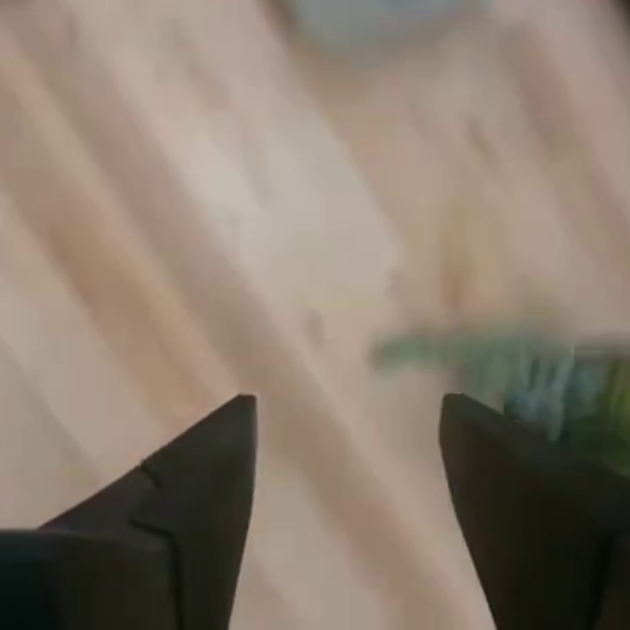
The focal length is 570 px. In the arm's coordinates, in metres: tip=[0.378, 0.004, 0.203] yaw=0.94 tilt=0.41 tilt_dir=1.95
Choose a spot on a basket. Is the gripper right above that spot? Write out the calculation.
Basket: pixel (576, 391)
Spot straight below the gripper: (227, 344)
Offset right in the image ≈ 0.177 m
Offset up in the image ≈ -0.024 m
Image right, in the arm's axes = (cos(yaw), sin(yaw)) = (cos(0.94), sin(0.94)) = (0.590, 0.808)
Image up, in the arm's axes = (-sin(yaw), cos(yaw)) = (-0.808, 0.590)
Move = offset right × image right + offset up × image up = 0.177 × (0.590, 0.808) + (-0.024) × (-0.808, 0.590) = (0.124, 0.129) m
New position = tip + move = (0.378, 0.004) + (0.124, 0.129) = (0.502, 0.133) m
Length of the move = √(0.124² + 0.129²) = 0.179 m
Lined up (within 0.02 m)? 0.179 ≥ 0.02, so no
